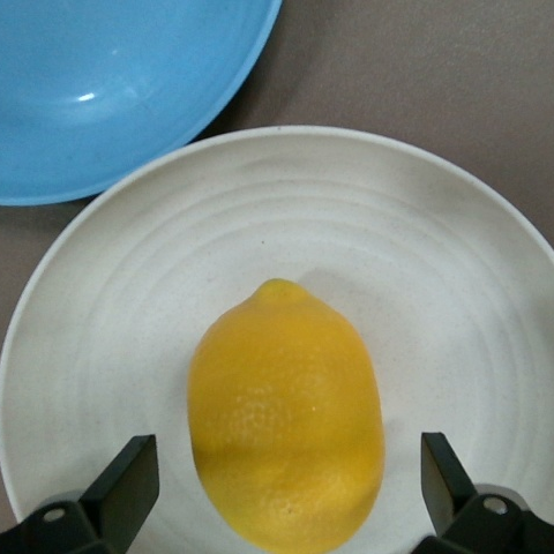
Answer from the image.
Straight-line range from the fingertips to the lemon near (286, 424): 1.7 in.
